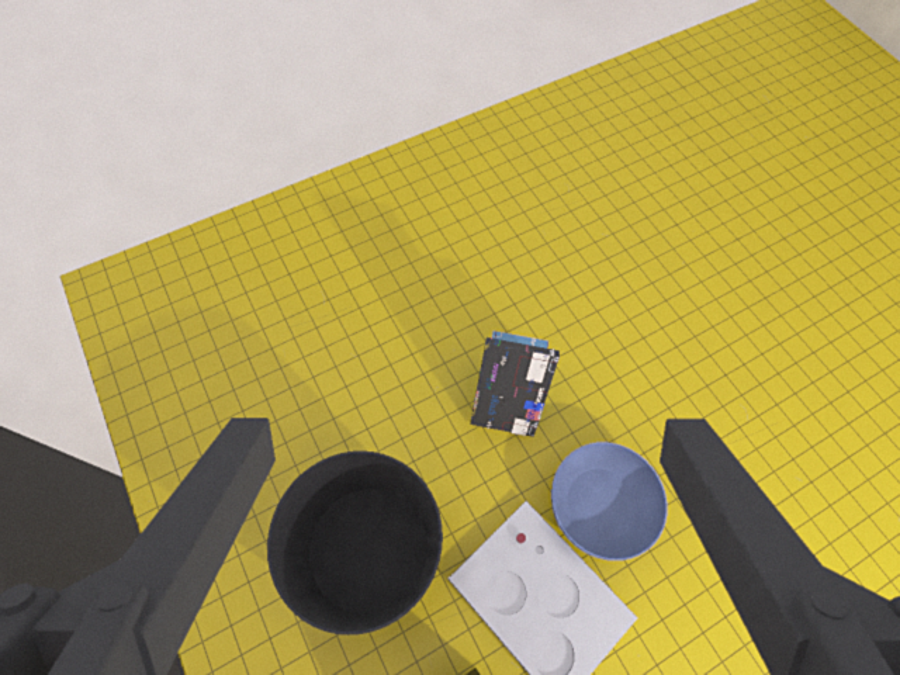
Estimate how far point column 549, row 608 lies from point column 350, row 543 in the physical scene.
7.2 inches
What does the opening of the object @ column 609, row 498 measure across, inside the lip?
3.9 inches
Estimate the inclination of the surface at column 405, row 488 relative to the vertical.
9°
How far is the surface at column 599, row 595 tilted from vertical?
90°
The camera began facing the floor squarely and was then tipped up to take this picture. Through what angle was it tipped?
25°
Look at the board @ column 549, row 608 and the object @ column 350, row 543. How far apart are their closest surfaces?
0.8 inches
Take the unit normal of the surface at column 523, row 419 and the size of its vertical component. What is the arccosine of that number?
68°
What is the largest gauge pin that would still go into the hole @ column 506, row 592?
1.4 inches
